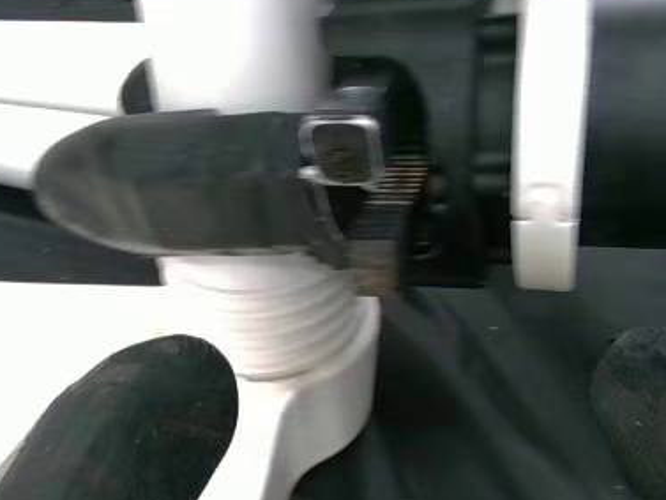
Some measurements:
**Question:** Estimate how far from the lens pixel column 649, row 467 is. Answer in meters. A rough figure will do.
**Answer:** 0.08

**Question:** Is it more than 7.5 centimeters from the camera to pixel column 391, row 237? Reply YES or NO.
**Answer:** YES

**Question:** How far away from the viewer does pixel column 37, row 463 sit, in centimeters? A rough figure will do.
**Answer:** 6

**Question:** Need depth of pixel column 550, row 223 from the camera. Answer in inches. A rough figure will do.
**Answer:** 5

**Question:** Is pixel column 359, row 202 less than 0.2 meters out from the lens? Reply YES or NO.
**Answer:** YES

